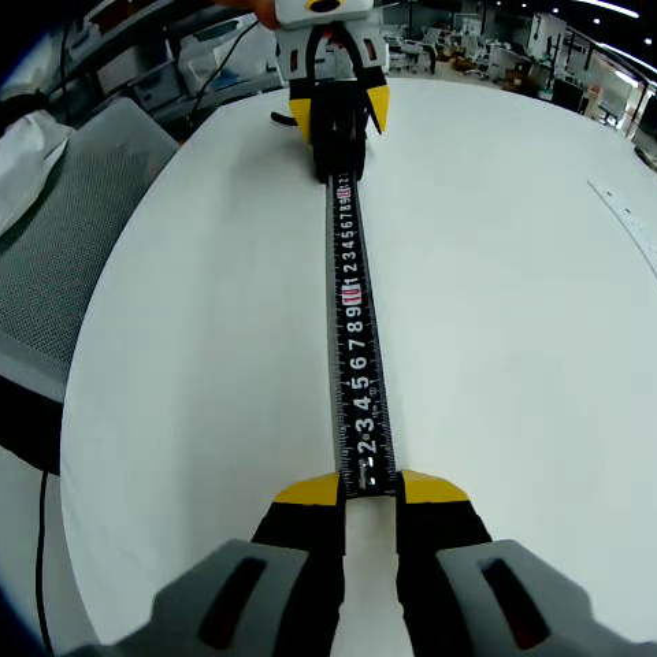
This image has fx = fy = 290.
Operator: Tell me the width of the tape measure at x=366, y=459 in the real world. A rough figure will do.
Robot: Roughly 0.02 metres
